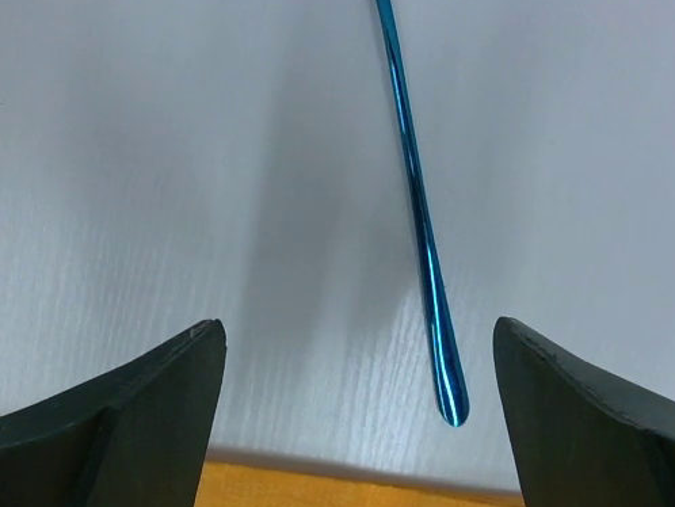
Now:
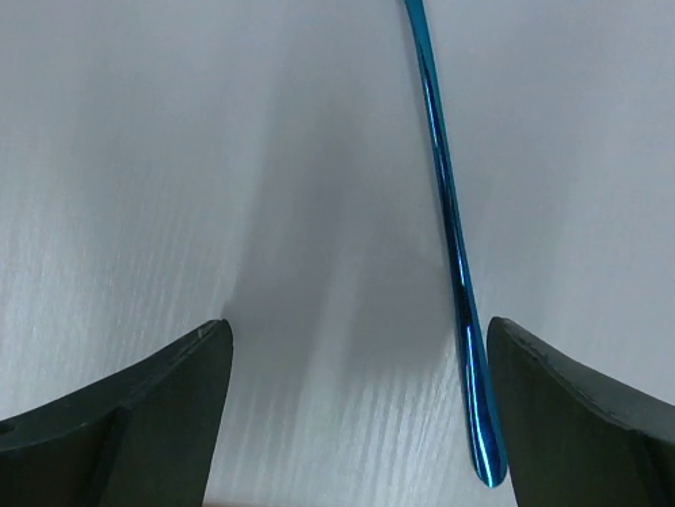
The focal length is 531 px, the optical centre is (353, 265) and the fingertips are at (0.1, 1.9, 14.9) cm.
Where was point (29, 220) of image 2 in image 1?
[24, 223]
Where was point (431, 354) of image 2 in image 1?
[397, 307]
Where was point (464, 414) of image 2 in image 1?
[430, 363]
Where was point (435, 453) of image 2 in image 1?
[404, 397]
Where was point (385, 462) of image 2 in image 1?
[359, 406]
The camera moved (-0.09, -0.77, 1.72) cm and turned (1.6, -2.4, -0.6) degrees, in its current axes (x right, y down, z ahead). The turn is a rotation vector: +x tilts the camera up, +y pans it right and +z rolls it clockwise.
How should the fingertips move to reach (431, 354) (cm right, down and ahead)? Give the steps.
In image 1: (397, 307)
Lens distortion: small
Without the rotation = (397, 307) rotated by (-1.6, 2.4, 0.6) degrees = (419, 323)
Shift in y = 323 - 354 = -31 px
Pixels from centre = 323 - 265 = 58 px
Depth = (focal length * move down - pixels from centre * move ahead) / shift = (531 * (-0.77) - 58 * 1.72) / (-31) = (-408.87 - 99.76) / (-31) = -508.63 / (-31) = 16.4 cm
Right of the camera = (x - centre x) * depth / focal length = (431 - 353) * 16.4 / 531 = 2.4 cm
Down from the camera = (y - centre y) * depth / focal length = (354 - 265) * 16.4 / 531 = 2.7 cm
Offset = (right, down, depth) - fingertips = (2.4, 2.7, 16.4) - (0.1, 1.9, 14.9) = (2.3, 0.8, 1.5) cm
Between the fingers? maybe
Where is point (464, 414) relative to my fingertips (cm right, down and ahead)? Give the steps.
In image 1: (430, 363)
Lens distortion: small
Without the rotation = (430, 363) rotated by (-1.6, 2.4, 0.6) degrees = (452, 380)
Shift in y = 380 - 414 = -34 px
Pixels from centre = 380 - 265 = 115 px
Depth = (focal length * move down - pixels from centre * move ahead) / shift = (531 * (-0.77) - 115 * 1.72) / (-34) = (-408.87 - 197.8) / (-34) = -606.67 / (-34) = 17.8 cm
Right of the camera = (x - centre x) * depth / focal length = (464 - 353) * 17.8 / 531 = 3.7 cm
Down from the camera = (y - centre y) * depth / focal length = (414 - 265) * 17.8 / 531 = 5.0 cm
Offset = (right, down, depth) - fingertips = (3.7, 5.0, 17.8) - (0.1, 1.9, 14.9) = (3.6, 3.1, 2.9) cm
Between the fingers? no
